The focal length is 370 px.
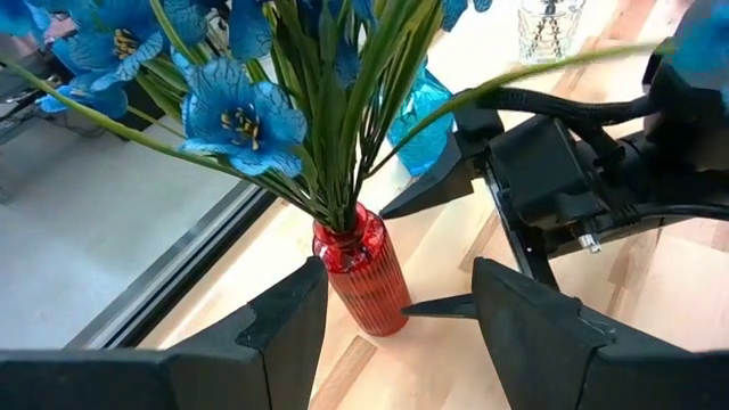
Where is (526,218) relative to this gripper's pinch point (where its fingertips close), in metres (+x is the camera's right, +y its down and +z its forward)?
(0.066, -0.014, 0.067)

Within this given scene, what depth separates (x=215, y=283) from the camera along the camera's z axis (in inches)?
15.16

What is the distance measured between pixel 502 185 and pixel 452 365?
5.78 inches

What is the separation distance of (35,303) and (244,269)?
1.846m

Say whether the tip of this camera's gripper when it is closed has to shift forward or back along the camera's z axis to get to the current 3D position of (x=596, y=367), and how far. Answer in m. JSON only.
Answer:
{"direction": "back", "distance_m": 0.053}

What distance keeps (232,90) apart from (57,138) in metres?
3.233

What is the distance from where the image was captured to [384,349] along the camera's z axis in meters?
0.303

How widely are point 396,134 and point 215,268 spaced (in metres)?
0.239

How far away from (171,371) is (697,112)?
0.668ft

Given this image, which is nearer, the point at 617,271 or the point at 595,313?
the point at 595,313

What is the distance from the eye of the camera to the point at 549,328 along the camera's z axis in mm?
68

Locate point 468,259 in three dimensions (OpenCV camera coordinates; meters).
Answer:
(0.092, 0.046, 0.335)

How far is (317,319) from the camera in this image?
3.57 inches

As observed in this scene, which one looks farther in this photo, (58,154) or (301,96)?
(58,154)

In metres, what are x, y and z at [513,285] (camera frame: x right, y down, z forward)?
(0.033, 0.018, 0.084)

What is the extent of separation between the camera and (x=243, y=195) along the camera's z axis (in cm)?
43.4

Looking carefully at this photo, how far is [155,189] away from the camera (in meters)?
1.918

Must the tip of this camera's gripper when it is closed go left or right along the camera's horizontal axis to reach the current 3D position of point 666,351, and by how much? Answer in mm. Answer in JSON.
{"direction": "right", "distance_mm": 35}

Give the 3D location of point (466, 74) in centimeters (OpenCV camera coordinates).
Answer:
(13.6, -18.4, 50.5)

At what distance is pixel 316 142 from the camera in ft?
0.455

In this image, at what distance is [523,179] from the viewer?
17.7 centimetres

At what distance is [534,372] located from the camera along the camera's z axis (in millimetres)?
74

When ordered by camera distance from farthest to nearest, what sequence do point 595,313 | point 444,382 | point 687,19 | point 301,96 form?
point 444,382 → point 687,19 → point 301,96 → point 595,313

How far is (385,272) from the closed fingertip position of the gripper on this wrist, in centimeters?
13.8

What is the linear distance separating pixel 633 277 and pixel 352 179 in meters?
0.255

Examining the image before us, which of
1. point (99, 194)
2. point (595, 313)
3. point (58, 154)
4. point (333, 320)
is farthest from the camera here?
point (58, 154)

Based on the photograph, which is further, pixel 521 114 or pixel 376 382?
pixel 521 114
